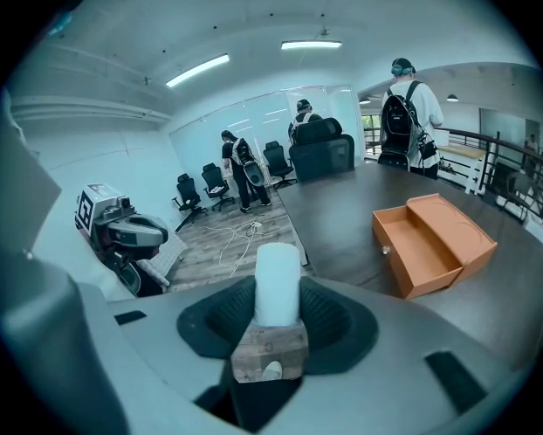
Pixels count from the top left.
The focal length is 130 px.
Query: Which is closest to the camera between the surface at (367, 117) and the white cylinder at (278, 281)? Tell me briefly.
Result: The white cylinder at (278, 281), by the look of it.
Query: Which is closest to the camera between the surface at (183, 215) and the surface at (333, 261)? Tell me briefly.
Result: The surface at (333, 261), by the look of it.
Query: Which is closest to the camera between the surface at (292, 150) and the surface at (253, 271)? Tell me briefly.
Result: The surface at (292, 150), by the look of it.
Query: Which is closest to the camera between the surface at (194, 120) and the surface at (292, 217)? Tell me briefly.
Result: The surface at (292, 217), by the look of it.
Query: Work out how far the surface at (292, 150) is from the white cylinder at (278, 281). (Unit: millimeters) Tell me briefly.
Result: Around 1050 mm, point to point.
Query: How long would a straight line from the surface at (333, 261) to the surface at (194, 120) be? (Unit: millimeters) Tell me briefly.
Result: Approximately 4330 mm.
